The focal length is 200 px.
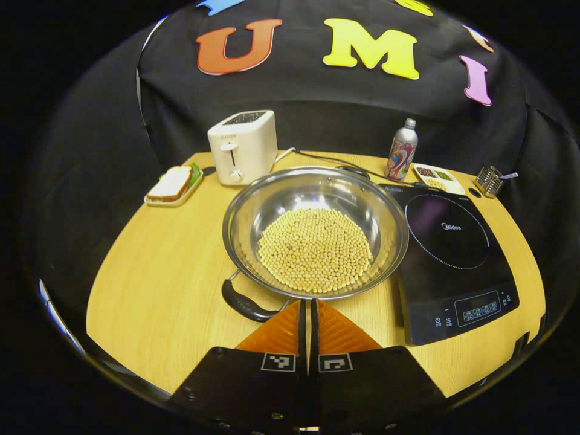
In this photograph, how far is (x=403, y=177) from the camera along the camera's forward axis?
0.429m

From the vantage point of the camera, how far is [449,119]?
1.440ft

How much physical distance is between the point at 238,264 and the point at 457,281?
0.284m

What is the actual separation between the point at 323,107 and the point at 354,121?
0.116m

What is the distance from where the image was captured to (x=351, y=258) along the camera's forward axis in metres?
0.260

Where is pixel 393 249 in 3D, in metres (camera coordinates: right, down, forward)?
(0.131, 0.046, 0.218)

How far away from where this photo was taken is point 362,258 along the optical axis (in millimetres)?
256

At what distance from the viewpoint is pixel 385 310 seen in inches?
8.01

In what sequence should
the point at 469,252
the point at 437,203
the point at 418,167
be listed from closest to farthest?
the point at 469,252 < the point at 437,203 < the point at 418,167

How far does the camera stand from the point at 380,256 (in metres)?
0.242

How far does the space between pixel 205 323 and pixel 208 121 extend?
0.701 m

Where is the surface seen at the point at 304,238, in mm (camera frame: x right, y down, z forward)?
(21, 36, 294)

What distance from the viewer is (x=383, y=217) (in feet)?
0.877

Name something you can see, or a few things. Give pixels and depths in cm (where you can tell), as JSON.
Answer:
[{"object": "small tray", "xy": [179, 200], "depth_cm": 38.6}, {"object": "slim metal bottle", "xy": [402, 151], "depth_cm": 37.5}, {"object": "divided dish", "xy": [437, 176], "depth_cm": 42.8}, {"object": "boxy white toaster", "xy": [243, 147], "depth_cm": 35.9}, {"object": "pale wood-grain tabletop", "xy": [164, 272], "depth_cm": 26.8}, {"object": "wire holder", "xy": [489, 180]}]

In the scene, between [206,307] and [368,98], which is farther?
[368,98]

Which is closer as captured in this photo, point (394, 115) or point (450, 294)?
point (450, 294)

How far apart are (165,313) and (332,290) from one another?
0.252 m

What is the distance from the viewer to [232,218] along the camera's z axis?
262 mm
